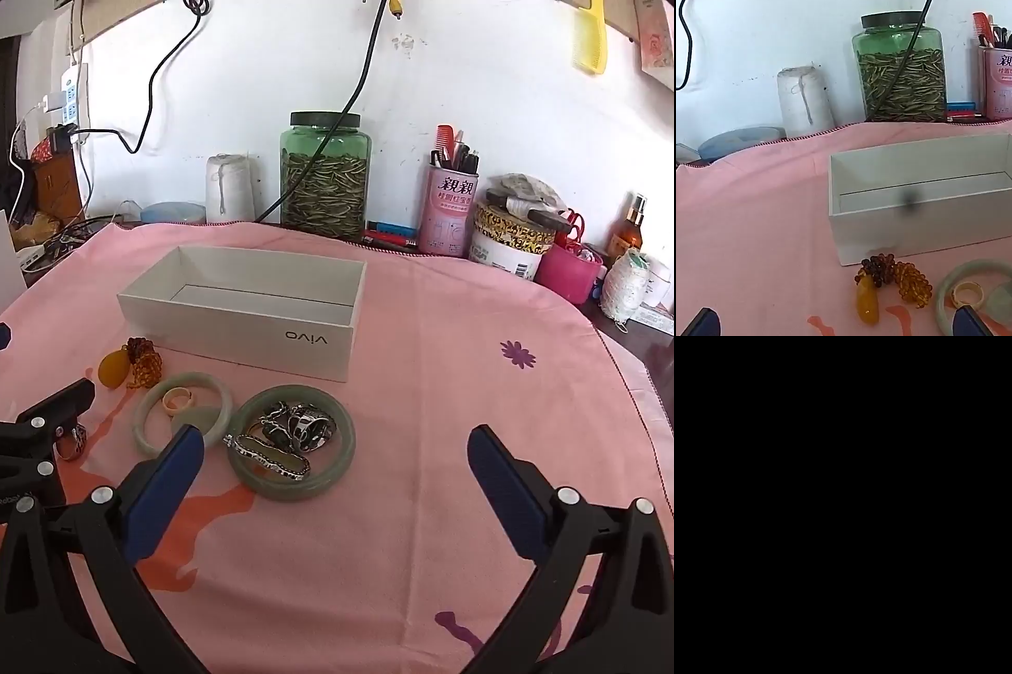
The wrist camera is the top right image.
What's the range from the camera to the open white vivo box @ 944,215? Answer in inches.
7.2 inches.
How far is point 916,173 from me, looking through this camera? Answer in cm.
27.4 centimetres.
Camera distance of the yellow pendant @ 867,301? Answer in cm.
15.8 centimetres.
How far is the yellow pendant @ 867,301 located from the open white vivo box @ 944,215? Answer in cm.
7.7 centimetres.
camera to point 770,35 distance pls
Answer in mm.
405 millimetres.
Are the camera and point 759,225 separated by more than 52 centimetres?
No.
